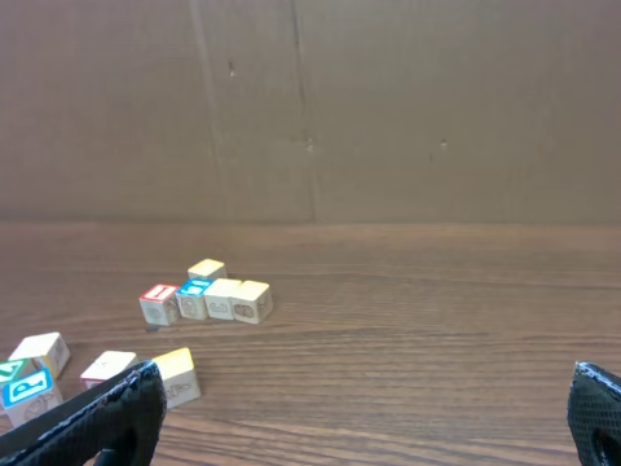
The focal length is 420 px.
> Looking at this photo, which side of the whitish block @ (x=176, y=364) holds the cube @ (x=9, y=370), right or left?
left
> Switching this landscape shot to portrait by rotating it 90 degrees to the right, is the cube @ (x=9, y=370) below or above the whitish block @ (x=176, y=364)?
above
